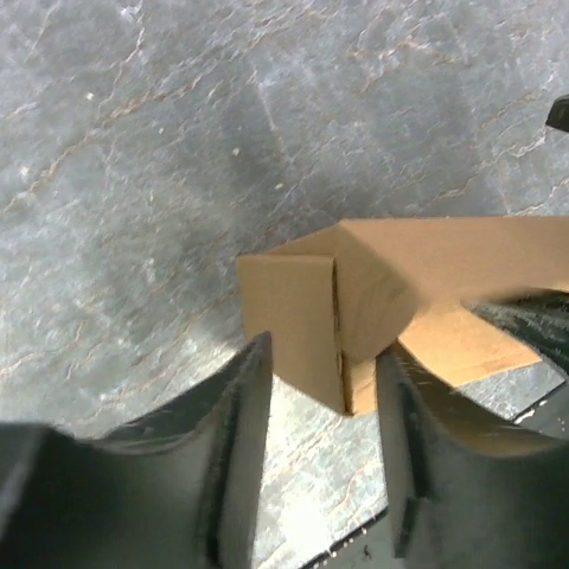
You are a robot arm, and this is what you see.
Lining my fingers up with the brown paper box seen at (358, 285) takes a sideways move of 11 mm right.
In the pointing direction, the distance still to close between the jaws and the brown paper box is 7 mm.
